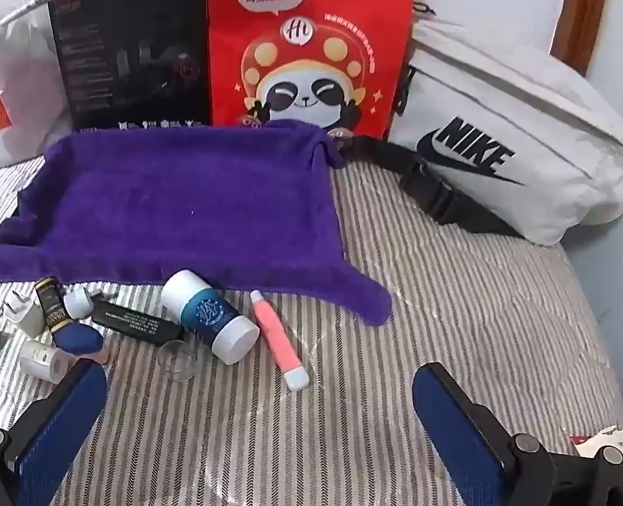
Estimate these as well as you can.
Comparing pixel 19,305 with pixel 157,17, the object at greater depth is pixel 157,17.
The vector from pixel 301,399 to pixel 159,24 has a length of 42.1 centimetres.
Between pixel 19,305 and pixel 205,217, the distance is 20.0 centimetres.
Measured from the camera, pixel 171,322 is 25.9 centimetres away.
